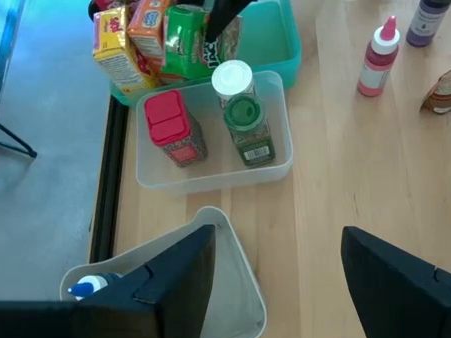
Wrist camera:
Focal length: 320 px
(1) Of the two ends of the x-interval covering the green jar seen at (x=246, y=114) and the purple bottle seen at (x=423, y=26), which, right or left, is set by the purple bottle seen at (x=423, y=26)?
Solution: Right.
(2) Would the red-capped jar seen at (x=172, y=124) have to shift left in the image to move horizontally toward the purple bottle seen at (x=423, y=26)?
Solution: No.
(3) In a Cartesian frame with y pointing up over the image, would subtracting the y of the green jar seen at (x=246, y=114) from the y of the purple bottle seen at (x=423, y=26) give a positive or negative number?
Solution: Positive.
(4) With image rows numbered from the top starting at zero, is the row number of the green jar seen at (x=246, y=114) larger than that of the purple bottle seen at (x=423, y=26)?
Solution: Yes.
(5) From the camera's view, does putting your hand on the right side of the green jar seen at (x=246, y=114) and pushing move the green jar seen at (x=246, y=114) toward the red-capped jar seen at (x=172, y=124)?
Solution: Yes.
